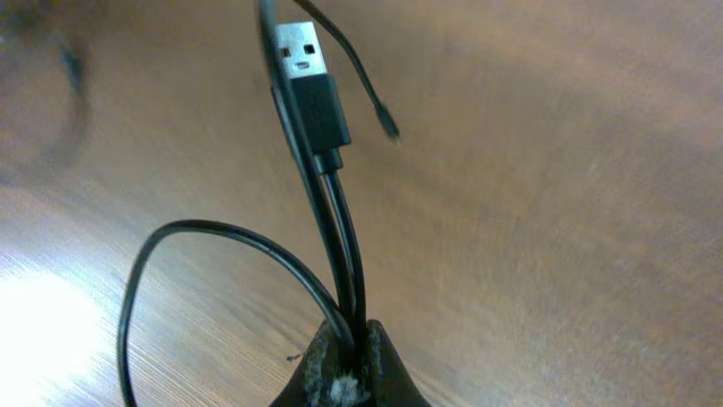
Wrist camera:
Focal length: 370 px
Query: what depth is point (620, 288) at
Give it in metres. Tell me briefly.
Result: Point (620, 288) sits about 0.254 metres away.
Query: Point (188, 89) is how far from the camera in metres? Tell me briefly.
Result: Maybe 0.332 metres.
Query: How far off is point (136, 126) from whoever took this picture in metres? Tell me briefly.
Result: Close to 0.333 metres.
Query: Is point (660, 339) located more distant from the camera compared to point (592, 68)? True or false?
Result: false
